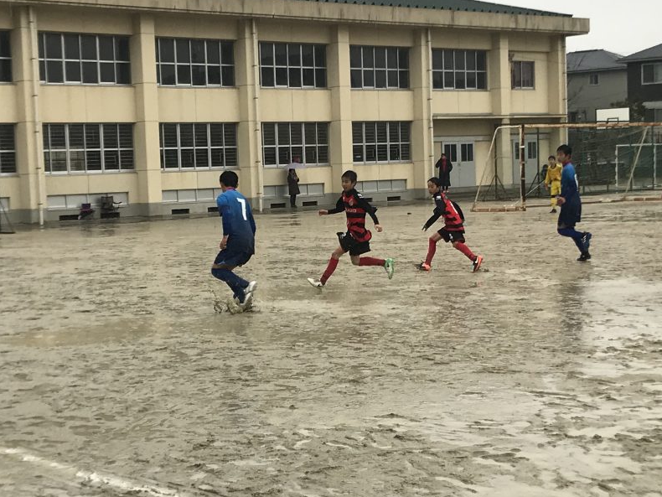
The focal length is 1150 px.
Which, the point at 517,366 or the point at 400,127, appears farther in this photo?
the point at 400,127

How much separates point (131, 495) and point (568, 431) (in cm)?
258

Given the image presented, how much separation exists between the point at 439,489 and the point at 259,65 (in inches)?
1497

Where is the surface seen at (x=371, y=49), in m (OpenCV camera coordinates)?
(1.64, -8.04, 46.54)

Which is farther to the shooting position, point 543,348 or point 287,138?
point 287,138

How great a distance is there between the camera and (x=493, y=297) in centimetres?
1354

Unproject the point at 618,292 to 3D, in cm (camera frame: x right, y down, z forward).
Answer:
(337, 51, 1356)

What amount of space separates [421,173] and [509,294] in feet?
113

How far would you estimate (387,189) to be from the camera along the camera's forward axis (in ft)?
156

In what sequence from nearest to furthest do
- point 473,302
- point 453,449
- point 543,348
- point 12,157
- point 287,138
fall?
point 453,449
point 543,348
point 473,302
point 12,157
point 287,138

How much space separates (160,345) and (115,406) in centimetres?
277

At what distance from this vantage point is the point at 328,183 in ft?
149

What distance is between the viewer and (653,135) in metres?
45.5

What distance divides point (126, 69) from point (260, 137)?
5.58 meters

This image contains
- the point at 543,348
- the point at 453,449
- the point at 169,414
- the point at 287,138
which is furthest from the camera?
the point at 287,138

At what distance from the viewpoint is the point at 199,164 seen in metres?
41.4

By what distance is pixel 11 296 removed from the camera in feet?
50.0

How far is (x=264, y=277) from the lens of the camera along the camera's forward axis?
16.7 m

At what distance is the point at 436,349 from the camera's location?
9.96m

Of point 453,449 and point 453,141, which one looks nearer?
point 453,449

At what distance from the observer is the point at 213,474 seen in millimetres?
6092

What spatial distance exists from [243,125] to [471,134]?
12.4m

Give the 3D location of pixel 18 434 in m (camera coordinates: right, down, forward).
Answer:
(-1.98, 1.18, 7.19)
